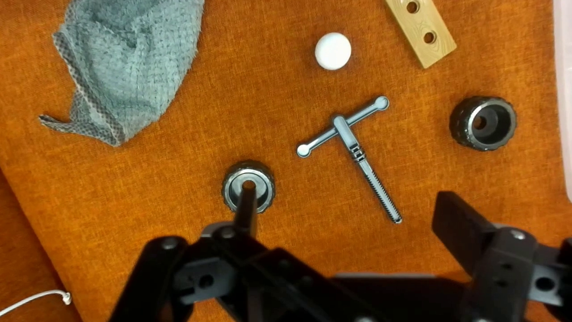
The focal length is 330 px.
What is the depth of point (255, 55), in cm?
34.7
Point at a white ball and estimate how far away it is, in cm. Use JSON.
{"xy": [333, 51], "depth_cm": 32.6}
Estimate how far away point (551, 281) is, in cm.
11.3
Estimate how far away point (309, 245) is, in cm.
40.3
